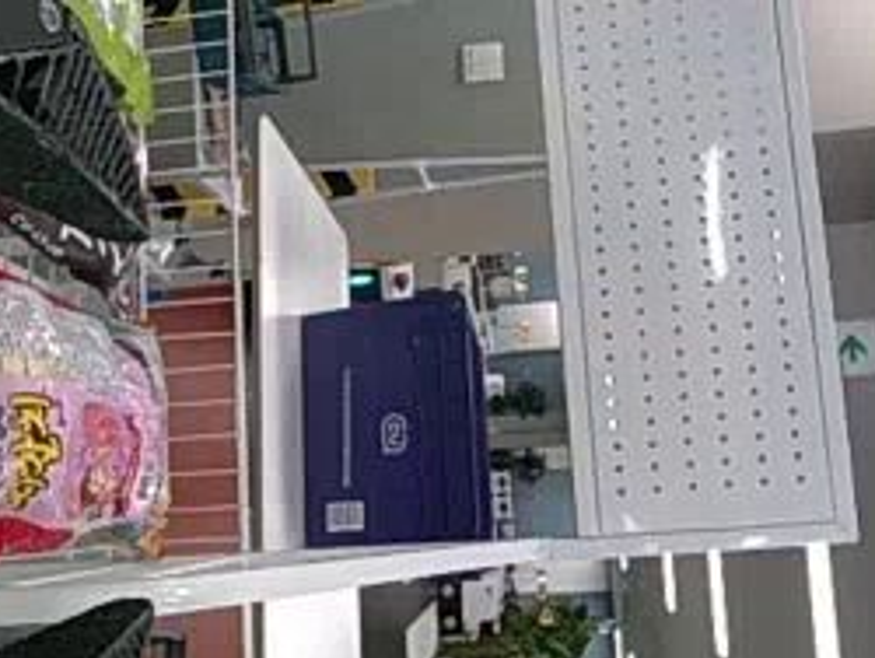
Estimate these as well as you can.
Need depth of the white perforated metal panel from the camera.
54.0 cm
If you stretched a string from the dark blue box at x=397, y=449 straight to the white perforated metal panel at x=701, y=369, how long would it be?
89.7 cm
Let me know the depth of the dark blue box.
139.0 cm
